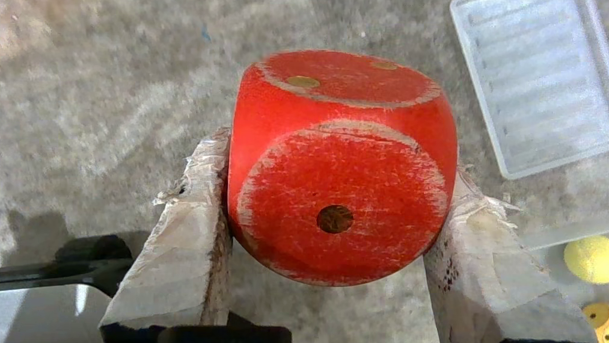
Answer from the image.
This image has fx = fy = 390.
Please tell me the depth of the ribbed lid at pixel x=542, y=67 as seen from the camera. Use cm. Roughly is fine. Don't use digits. Fifty-five centimetres.
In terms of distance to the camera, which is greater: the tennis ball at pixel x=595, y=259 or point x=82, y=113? Point x=82, y=113.
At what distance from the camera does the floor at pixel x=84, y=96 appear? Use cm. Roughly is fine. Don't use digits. Fifty-nine centimetres.
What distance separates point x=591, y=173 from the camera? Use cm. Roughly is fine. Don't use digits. Fifty-six centimetres.
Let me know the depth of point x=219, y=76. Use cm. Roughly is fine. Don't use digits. Fifty-seven centimetres.
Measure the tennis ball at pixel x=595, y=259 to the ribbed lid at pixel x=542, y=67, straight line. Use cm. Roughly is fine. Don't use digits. Twenty-seven centimetres.
